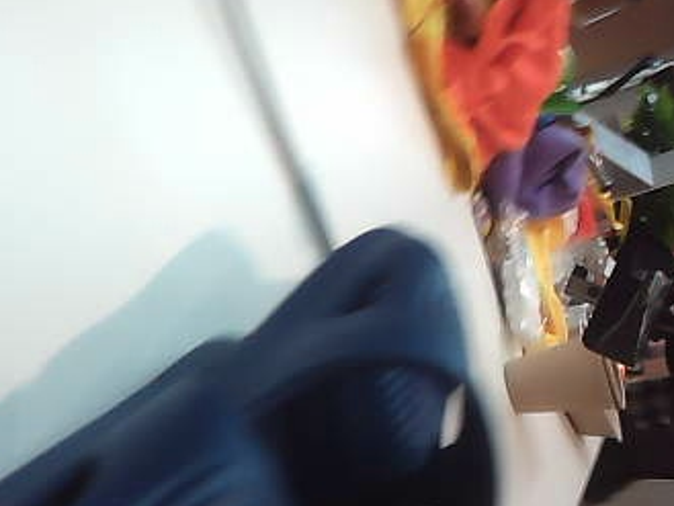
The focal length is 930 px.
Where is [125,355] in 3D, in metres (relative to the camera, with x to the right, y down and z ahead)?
(-0.076, 0.037, 0.331)

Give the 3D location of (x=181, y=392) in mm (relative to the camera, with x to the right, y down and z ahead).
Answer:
(-46, 41, 270)

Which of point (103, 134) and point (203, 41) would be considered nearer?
point (103, 134)

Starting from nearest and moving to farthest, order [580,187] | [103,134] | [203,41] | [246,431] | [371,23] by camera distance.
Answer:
[246,431]
[103,134]
[203,41]
[371,23]
[580,187]

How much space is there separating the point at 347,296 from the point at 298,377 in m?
0.060

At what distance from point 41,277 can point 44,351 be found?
2.5 centimetres

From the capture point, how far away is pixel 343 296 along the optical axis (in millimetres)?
337

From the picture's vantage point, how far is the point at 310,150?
55.5 cm

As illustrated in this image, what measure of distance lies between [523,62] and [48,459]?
69.6cm

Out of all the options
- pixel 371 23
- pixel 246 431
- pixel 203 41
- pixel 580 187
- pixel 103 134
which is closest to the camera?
pixel 246 431

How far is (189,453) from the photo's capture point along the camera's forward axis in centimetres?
24.0

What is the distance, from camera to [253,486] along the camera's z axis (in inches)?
9.76

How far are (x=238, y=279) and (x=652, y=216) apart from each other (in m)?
1.187

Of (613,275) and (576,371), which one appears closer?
(613,275)

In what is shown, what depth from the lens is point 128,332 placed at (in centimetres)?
33.6

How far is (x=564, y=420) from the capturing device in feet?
3.593

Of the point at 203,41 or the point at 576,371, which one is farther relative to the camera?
the point at 576,371

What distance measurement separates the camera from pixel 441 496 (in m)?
0.346

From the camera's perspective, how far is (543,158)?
0.962 m

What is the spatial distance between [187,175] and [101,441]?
173 millimetres

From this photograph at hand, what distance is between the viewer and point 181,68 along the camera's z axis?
1.404 ft

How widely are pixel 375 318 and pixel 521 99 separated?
619 mm

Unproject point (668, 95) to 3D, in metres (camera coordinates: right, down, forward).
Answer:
(0.520, -0.247, 1.478)
